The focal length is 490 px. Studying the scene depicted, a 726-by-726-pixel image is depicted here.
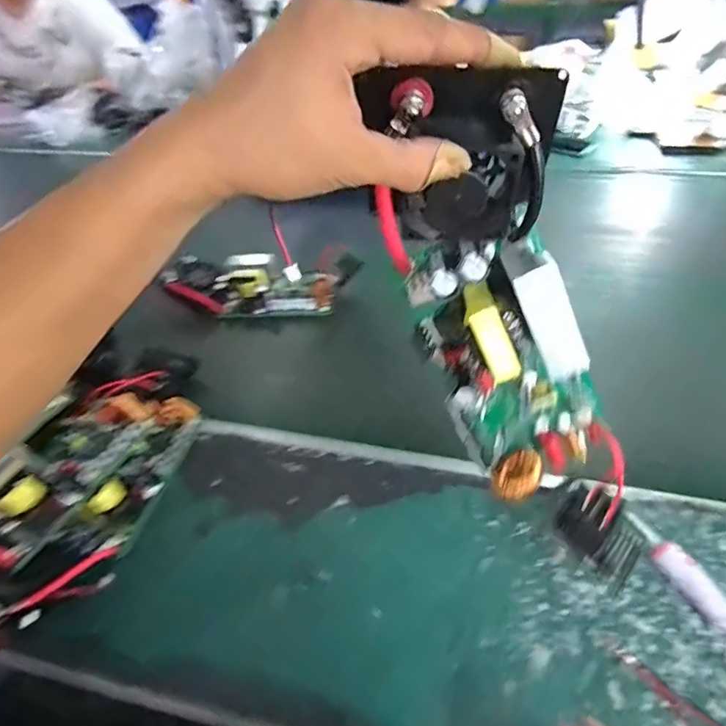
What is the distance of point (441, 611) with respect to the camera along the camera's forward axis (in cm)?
45.8

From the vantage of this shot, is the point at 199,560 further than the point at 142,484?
No

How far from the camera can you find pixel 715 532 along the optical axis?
451 mm

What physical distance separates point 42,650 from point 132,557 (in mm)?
100

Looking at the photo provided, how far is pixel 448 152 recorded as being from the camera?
21.7cm

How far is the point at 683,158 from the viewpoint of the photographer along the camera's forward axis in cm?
104.2

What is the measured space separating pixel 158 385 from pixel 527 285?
560mm

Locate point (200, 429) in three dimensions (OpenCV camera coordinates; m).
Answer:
(-0.202, 0.085, 0.651)

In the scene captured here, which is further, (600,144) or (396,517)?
(600,144)

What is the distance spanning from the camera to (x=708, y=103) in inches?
47.51

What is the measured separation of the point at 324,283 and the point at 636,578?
59.6cm

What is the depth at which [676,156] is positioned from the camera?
3.426 ft

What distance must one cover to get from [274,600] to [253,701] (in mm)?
80

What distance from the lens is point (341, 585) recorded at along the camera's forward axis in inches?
19.46

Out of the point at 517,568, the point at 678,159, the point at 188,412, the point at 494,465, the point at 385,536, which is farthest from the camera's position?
the point at 678,159

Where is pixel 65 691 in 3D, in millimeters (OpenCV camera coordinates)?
(-491, 549, 887)

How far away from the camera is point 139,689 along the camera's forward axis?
0.447m

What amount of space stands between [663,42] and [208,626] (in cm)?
182.8

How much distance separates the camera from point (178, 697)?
1.460 ft

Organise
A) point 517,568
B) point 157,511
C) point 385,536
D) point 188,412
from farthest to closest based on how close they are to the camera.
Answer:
1. point 188,412
2. point 157,511
3. point 385,536
4. point 517,568

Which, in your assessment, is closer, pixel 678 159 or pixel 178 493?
pixel 178 493

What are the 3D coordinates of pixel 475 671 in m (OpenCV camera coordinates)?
(0.099, 0.269, 0.419)

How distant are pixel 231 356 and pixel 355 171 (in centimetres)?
62.0
